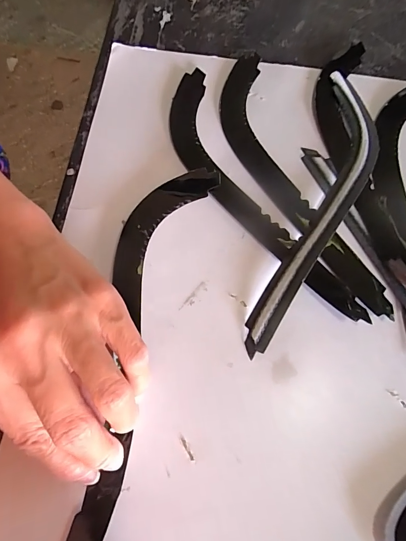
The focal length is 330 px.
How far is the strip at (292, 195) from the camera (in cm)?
21.8
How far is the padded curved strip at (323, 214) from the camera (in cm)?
21.1
